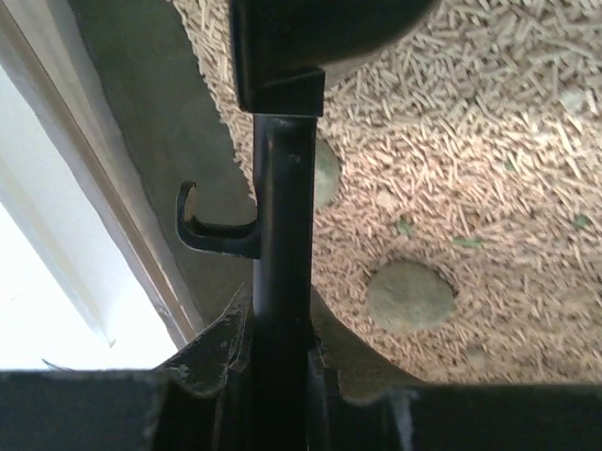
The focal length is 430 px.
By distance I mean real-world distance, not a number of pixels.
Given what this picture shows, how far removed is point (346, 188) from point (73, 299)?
6.92 inches

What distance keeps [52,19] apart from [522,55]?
0.137 meters

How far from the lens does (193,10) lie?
154mm

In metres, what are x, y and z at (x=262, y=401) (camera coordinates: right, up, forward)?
(-0.009, -0.039, 0.093)

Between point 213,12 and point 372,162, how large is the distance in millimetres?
79

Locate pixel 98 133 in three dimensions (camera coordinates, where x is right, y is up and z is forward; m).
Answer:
(-0.067, 0.031, 0.141)

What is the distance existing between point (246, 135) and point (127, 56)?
0.057 metres

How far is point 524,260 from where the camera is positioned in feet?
0.521

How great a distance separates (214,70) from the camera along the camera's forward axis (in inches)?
6.73

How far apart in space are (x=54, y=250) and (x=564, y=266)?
246 millimetres

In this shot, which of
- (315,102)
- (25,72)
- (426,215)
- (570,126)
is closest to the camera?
(315,102)

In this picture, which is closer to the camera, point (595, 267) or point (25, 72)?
point (25, 72)

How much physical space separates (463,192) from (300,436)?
0.353 ft

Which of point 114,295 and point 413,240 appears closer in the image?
point 413,240

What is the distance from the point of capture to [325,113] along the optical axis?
6.46 inches

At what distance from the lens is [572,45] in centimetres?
11.8

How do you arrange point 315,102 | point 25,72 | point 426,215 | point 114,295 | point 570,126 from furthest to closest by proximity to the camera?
1. point 114,295
2. point 426,215
3. point 570,126
4. point 25,72
5. point 315,102

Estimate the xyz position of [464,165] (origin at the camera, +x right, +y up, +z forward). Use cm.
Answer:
(5.7, 2.1, 15.3)

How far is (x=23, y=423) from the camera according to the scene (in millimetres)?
30

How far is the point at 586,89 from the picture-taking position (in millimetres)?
121

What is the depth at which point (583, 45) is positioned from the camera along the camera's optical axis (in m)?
0.116

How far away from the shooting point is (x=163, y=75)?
0.530 feet
